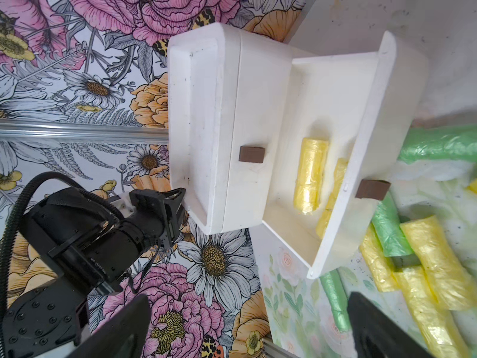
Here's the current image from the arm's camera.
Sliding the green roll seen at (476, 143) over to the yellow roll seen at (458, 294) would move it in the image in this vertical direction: down.
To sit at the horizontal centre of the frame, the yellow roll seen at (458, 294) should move left.
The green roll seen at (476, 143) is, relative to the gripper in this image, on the right.
